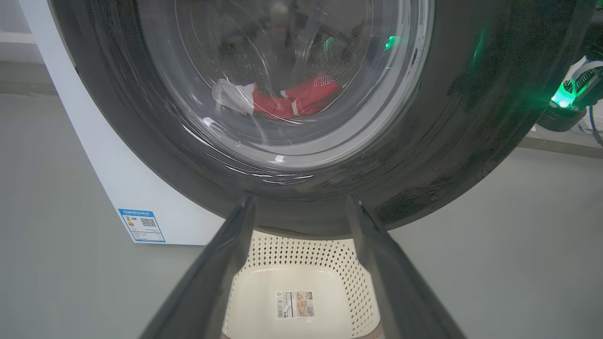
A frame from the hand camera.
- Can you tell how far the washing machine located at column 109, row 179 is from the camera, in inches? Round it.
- about 15 in
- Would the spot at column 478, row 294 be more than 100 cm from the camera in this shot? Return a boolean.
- false
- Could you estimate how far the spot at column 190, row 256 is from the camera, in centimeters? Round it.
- about 50 cm
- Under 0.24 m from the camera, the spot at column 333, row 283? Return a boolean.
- false
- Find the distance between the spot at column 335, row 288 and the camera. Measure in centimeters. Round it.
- about 48 cm
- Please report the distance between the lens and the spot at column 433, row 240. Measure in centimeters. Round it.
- about 63 cm
